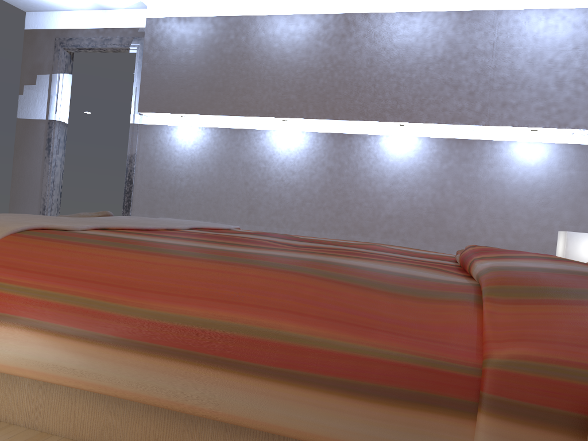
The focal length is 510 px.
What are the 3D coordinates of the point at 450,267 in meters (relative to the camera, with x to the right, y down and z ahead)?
(0.52, 0.16, 1.69)

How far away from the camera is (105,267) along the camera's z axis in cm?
127

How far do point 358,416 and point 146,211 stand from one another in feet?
13.2

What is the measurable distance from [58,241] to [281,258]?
0.61 metres

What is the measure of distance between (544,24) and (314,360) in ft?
11.4

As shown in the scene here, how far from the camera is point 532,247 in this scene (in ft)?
12.4

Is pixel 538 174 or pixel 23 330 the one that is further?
pixel 538 174

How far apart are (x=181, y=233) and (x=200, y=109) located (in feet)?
8.58

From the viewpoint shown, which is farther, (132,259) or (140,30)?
(140,30)

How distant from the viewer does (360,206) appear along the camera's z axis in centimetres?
414

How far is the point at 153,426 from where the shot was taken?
1.21 metres

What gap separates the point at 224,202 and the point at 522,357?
12.2 ft

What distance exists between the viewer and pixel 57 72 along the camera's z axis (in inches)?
197

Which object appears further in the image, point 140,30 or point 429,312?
point 140,30

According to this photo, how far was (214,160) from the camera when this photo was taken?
451 cm

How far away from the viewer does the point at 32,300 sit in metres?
1.25

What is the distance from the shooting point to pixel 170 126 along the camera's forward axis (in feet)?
15.2

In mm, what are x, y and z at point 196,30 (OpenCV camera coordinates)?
(-833, -1615, 4333)

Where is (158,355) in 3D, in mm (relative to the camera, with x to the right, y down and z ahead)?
(-300, 298, 1128)

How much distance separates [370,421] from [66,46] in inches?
200

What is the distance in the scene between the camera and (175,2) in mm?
4394

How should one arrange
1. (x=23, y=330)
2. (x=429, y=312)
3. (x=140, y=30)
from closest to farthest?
(x=429, y=312) → (x=23, y=330) → (x=140, y=30)

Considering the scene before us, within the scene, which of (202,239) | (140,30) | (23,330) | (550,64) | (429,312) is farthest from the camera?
(140,30)
